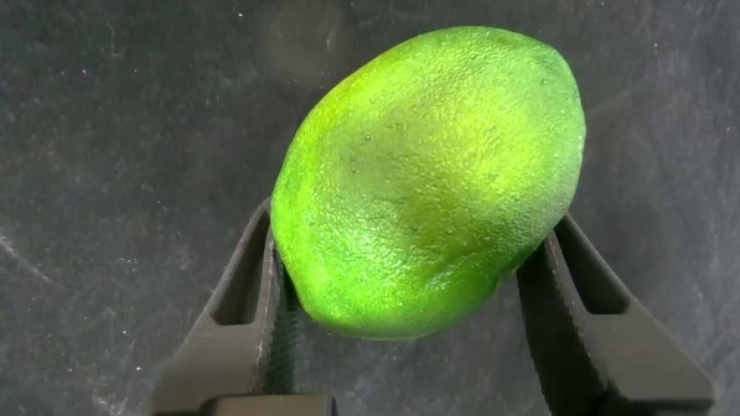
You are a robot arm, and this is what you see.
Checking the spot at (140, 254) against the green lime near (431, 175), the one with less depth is the green lime near (431, 175).
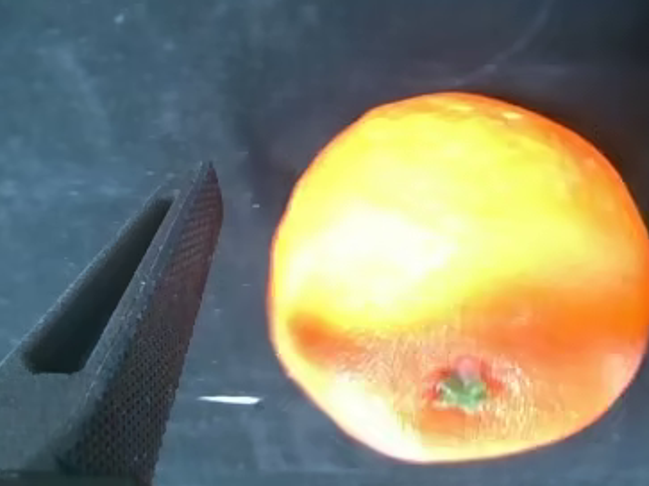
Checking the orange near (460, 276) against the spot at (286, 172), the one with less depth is the orange near (460, 276).
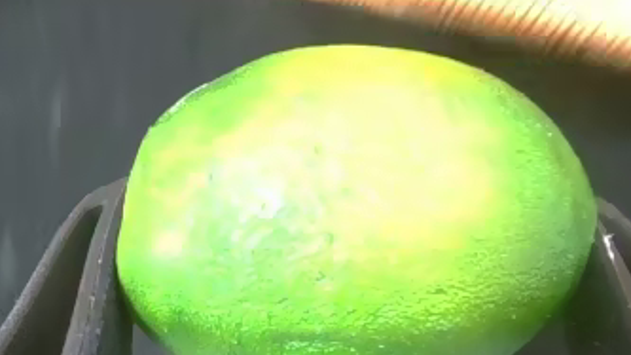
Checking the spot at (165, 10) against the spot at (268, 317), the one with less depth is the spot at (268, 317).
